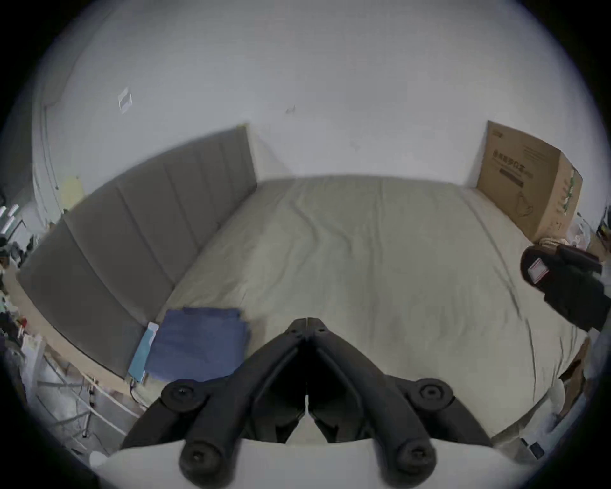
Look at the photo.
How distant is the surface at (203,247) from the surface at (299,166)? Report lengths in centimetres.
71.2 cm
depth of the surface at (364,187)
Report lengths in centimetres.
82.4 cm
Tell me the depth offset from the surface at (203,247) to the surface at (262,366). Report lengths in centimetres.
-51.9 cm
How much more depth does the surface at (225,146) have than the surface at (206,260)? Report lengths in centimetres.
13.1 cm
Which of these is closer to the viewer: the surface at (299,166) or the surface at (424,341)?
the surface at (424,341)
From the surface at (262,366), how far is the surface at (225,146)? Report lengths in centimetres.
83.3 cm
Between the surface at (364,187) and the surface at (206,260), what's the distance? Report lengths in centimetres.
75.0 cm
